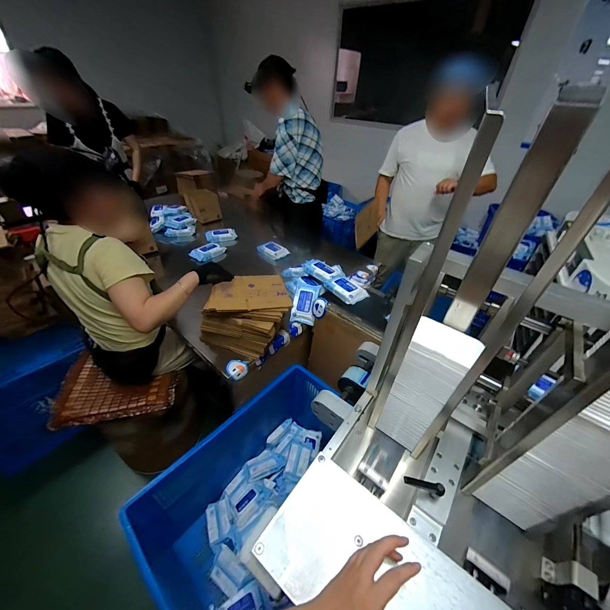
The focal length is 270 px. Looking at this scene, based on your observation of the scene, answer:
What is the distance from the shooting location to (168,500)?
0.96 m

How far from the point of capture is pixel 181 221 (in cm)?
161.1

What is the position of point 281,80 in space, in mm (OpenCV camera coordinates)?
(-132, -1243, 1490)

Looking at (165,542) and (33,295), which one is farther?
(33,295)

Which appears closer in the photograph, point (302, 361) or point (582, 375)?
point (582, 375)

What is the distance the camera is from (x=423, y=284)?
35.8cm

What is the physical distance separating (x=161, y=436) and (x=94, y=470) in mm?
450

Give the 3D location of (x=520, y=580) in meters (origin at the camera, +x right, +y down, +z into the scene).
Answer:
(0.338, 0.432, 0.421)

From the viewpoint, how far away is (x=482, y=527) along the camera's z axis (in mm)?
475

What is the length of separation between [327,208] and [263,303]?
2.06 meters

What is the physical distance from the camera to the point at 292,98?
1.57m

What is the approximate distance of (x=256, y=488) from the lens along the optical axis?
3.897 ft

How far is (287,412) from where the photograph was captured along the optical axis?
4.399ft

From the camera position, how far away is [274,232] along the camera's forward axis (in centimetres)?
187.3

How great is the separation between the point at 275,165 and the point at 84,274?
1197mm

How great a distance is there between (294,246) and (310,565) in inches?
67.21

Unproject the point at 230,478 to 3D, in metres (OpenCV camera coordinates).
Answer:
(-0.341, 0.791, 1.223)

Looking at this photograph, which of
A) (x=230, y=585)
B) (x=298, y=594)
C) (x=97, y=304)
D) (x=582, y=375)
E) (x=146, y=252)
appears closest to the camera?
(x=582, y=375)

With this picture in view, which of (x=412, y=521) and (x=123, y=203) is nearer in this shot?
(x=412, y=521)

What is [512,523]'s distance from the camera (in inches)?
18.29

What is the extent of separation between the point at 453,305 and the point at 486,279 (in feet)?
0.21

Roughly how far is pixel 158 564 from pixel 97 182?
144.7cm

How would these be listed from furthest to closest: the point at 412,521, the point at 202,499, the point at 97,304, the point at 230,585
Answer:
the point at 202,499 → the point at 230,585 → the point at 97,304 → the point at 412,521
